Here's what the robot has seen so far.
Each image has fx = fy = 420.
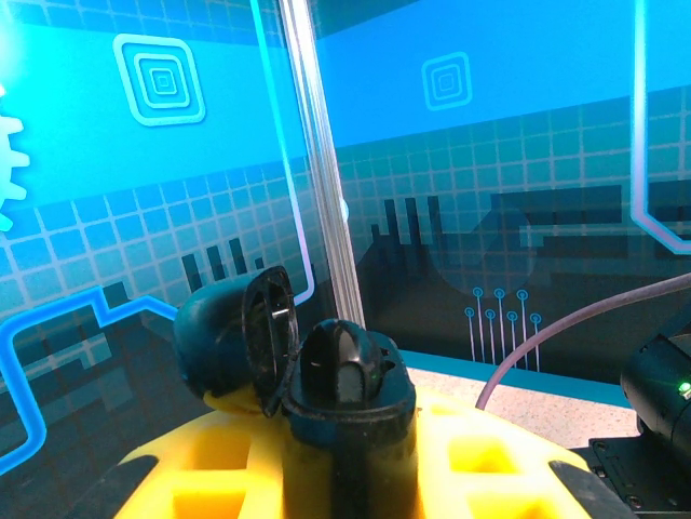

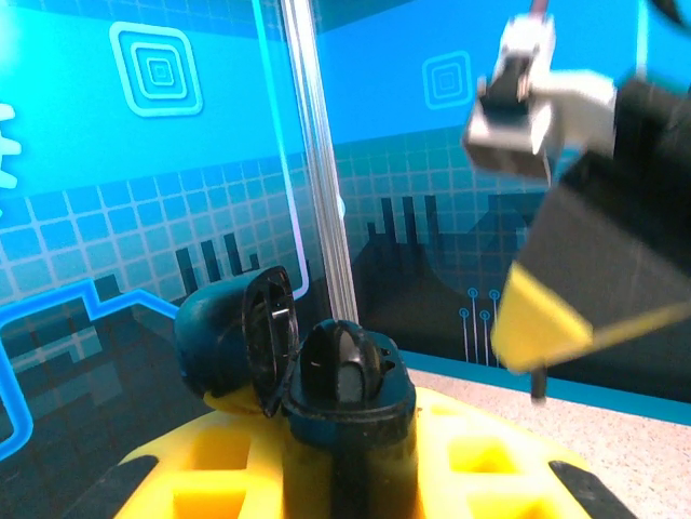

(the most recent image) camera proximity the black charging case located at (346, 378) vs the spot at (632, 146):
the black charging case located at (346, 378)
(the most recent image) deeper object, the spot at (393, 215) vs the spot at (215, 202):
the spot at (393, 215)
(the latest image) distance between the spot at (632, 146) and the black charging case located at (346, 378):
0.139 m
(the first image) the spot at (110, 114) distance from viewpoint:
0.522 m
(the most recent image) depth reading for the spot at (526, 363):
0.163 m
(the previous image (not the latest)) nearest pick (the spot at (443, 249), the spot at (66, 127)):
the spot at (66, 127)
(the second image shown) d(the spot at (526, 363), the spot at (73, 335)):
0.513 m
